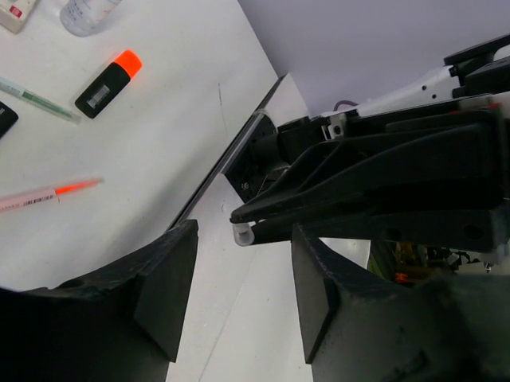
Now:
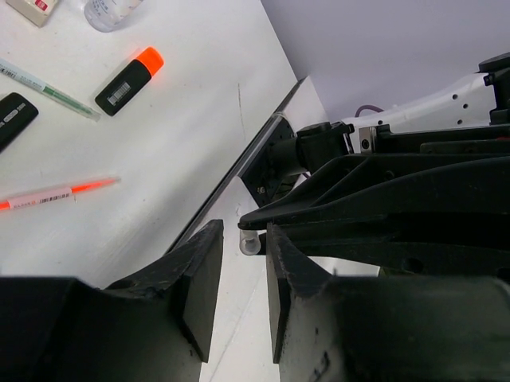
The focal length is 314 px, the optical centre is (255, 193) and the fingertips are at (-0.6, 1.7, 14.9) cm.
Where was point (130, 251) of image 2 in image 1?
[117, 249]
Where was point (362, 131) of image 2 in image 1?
[333, 118]
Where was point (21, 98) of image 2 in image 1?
[1, 104]
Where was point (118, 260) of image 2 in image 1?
[106, 257]
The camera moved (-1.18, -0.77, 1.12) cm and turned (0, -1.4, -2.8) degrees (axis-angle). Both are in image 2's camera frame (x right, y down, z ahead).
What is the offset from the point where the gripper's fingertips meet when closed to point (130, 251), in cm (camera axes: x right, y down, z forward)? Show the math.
Same point in image 1: (117, 249)
Lens distortion: small
Without the rotation = (117, 249) rotated by (0, 1.4, 2.8) degrees = (124, 242)
Shift in y = 242 - 251 = -9 px, too small to triangulate
Estimated depth ≈ 32.6 cm
Right of the camera = (x - centre x) × depth / focal length = (130 - 255) × 32.6 / 314 = -13.0 cm
Down from the camera = (y - centre y) × depth / focal length = (251 - 193) × 32.6 / 314 = 6.0 cm
Offset = (right, down, depth) - fingertips = (-13.0, 6.0, 32.6) - (-0.6, 1.7, 14.9) = (-12.4, 4.3, 17.7) cm
Would the fingertips close on that exact spot? no
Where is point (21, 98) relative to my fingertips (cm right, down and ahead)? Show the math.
Same point in image 1: (1, 104)
Lens distortion: small
Without the rotation = (1, 104) rotated by (0, 1.4, 2.8) degrees = (18, 94)
Shift in y = 94 - 98 = -4 px, too small to triangulate
Estimated depth ≈ 25.8 cm
Right of the camera ≈ -19.5 cm
Down from the camera ≈ -8.0 cm
Offset = (right, down, depth) - fingertips = (-19.5, -8.0, 25.8) - (-0.6, 1.7, 14.9) = (-18.9, -9.7, 10.9) cm
Would the fingertips close on that exact spot? no
